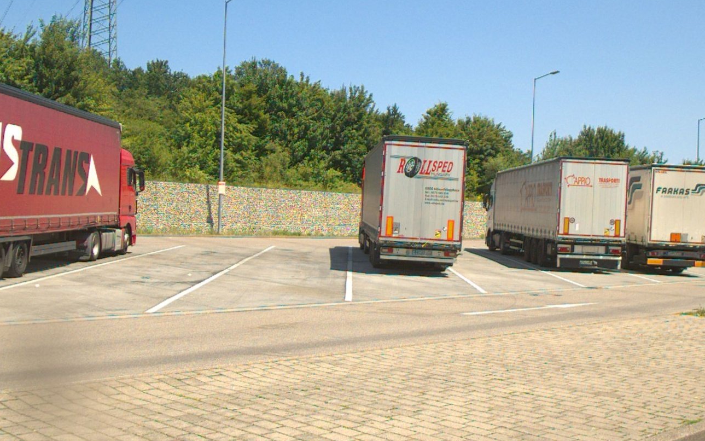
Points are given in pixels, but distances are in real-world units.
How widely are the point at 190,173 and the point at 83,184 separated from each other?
2591cm

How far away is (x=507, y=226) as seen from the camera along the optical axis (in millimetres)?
41465

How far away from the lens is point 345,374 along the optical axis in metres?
8.41

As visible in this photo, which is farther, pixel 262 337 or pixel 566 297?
pixel 566 297

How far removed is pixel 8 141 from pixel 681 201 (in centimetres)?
2404

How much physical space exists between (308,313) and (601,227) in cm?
1907

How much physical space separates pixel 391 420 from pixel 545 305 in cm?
1258

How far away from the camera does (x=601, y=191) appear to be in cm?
3199

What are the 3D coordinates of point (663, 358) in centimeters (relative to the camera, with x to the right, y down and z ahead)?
(357, 151, 1005)

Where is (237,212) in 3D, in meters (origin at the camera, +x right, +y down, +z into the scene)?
(-6.47, -0.45, 49.69)

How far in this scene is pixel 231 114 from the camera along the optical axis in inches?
2174

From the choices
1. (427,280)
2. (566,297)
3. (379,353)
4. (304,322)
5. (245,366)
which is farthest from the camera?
(427,280)

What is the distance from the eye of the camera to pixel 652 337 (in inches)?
467

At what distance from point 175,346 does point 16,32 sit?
3961cm

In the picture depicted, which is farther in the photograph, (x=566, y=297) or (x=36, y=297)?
(x=566, y=297)

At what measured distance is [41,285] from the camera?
61.9ft

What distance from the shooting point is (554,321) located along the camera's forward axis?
14769 millimetres

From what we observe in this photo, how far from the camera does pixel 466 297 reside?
20290 millimetres

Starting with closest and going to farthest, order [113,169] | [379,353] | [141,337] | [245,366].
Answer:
[245,366], [379,353], [141,337], [113,169]

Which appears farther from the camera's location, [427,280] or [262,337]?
[427,280]

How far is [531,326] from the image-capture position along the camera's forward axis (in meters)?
13.7

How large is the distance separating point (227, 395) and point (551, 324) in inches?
321

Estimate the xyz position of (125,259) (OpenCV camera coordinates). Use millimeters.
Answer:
(-7052, 1154, 27586)
